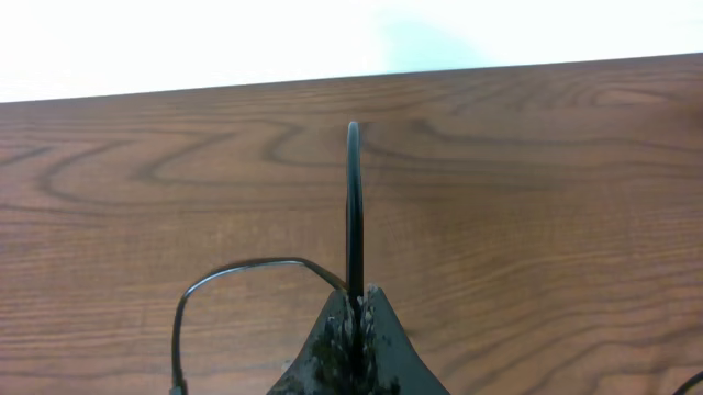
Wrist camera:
**Let me know the depth of the surface at (197, 288).
A. 336 millimeters
B. 495 millimeters**
A

**In this image, which is closer: the surface at (282, 319) or the surface at (592, 175)?
A. the surface at (282, 319)
B. the surface at (592, 175)**
A

**What is the distance between the camera and the surface at (224, 179)?
A. 375 millimeters
B. 242 millimeters**
A

**Report the depth value at the surface at (590, 207).
A. 520 millimeters
B. 362 millimeters**
B

**Tell which is farther away: the surface at (368, 317) or the surface at (214, 244).
A. the surface at (214, 244)
B. the surface at (368, 317)**
A

**Report the point-to-point distance between the surface at (368, 317) and the surface at (197, 288).
A. 306 millimeters
B. 146 millimeters**
A

